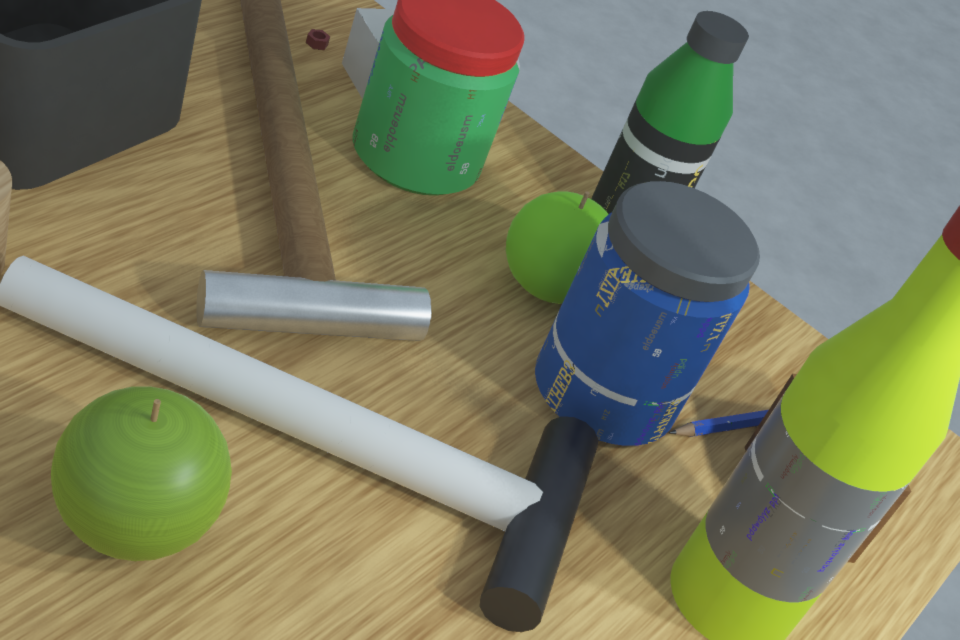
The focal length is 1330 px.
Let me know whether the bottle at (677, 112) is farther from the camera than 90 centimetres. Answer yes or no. No.
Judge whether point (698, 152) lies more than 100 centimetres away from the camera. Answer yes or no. No.
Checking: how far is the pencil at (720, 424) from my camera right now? 68.5 centimetres.
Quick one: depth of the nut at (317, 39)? 83.6 centimetres.
